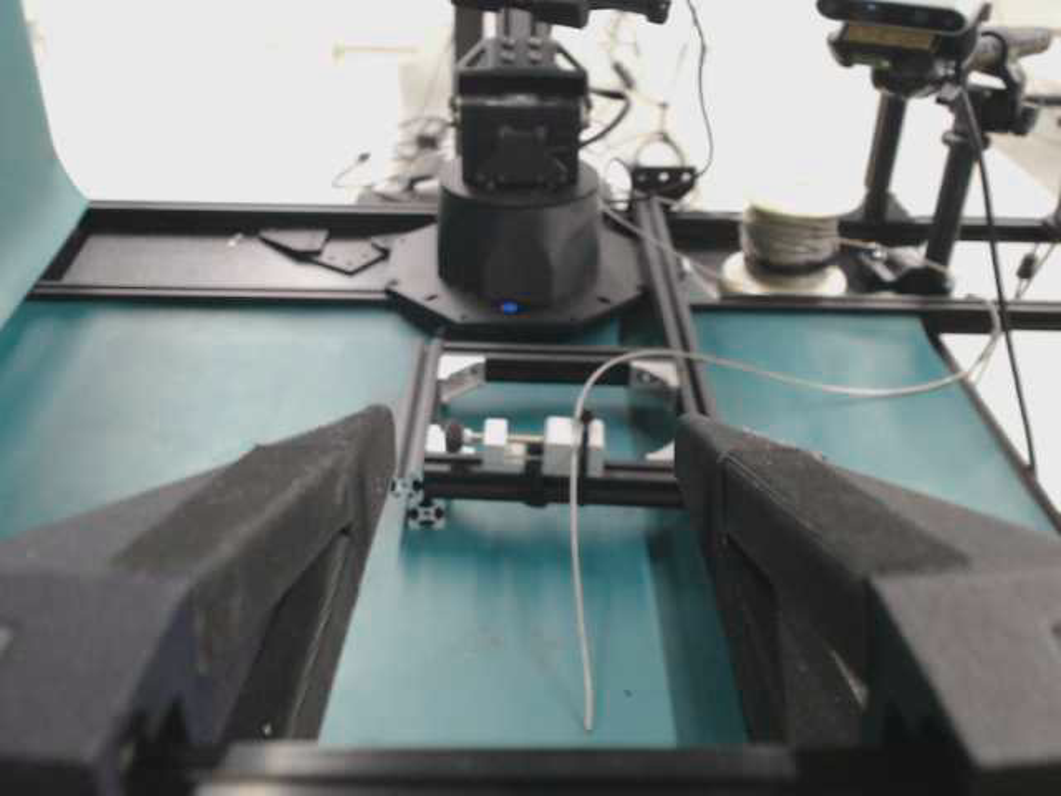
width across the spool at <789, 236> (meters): 0.078
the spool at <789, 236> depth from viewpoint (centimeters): 82.4
